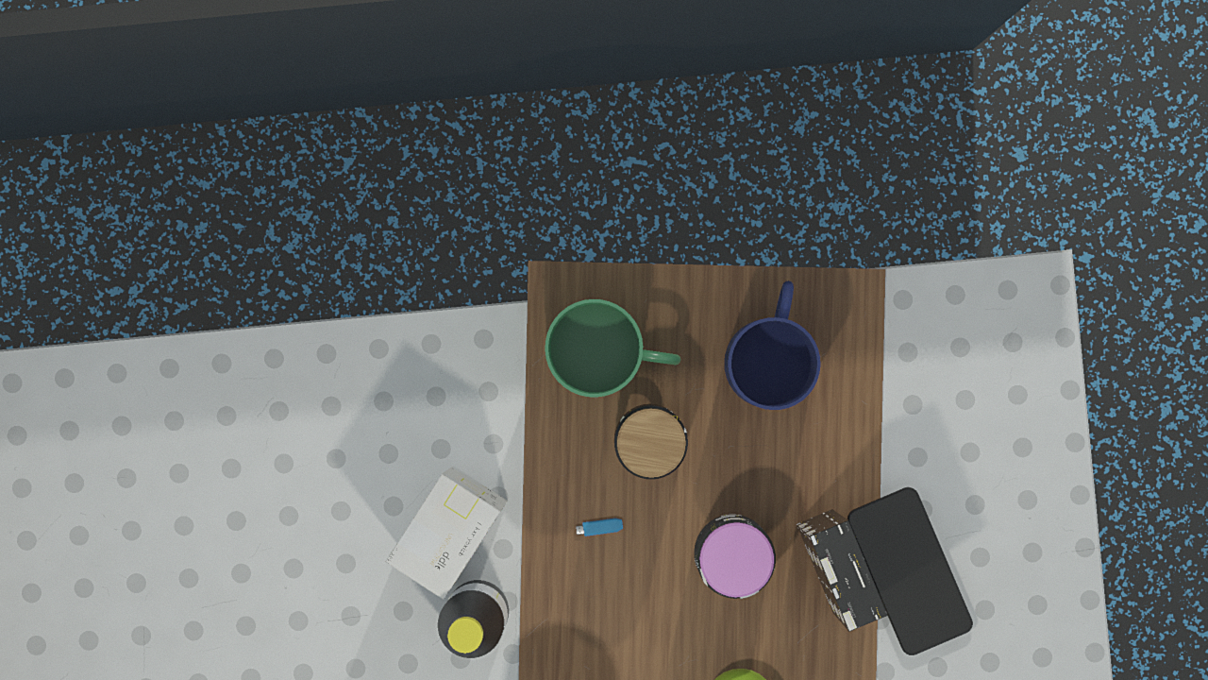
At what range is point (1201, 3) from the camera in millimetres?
3260

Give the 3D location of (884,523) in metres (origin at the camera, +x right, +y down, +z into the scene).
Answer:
(0.268, 0.175, 2.629)

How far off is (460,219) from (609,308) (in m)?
0.659

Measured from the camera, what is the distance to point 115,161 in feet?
10.702

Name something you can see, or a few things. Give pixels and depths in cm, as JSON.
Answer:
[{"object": "mug", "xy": [596, 348], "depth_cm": 263.5}, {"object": "box", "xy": [446, 531], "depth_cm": 246.1}]

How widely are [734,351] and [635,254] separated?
641mm

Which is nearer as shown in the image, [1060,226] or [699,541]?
[699,541]

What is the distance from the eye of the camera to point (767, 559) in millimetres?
2533

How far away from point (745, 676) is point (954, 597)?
0.714 feet

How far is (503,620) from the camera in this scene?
251.0 centimetres

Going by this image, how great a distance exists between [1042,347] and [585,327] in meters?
0.438

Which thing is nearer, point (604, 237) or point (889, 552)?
point (889, 552)

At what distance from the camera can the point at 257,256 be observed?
3261 millimetres

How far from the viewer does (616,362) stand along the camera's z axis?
2635 millimetres

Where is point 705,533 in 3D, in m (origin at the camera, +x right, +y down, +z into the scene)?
(0.094, 0.179, 2.561)

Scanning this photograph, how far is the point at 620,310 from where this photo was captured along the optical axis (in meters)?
2.543

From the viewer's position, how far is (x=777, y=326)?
8.644 ft

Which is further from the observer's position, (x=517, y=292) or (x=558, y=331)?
(x=517, y=292)
